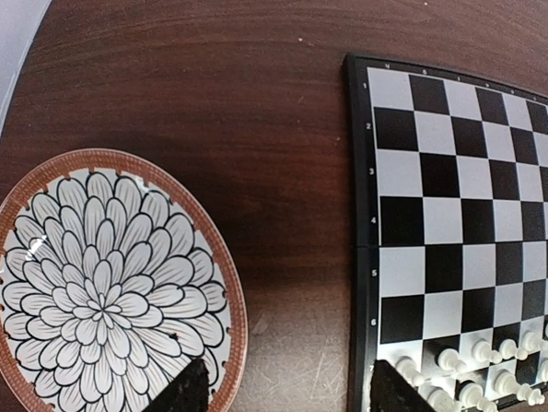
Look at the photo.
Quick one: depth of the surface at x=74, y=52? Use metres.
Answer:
0.224 metres
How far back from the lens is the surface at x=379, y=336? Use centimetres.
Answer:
17.8 centimetres
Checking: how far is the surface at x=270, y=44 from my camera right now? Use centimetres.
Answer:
22.4 centimetres
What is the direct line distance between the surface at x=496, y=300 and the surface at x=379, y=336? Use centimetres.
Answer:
9.8 centimetres
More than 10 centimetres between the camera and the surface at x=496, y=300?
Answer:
yes
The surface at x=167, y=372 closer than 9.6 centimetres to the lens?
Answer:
no
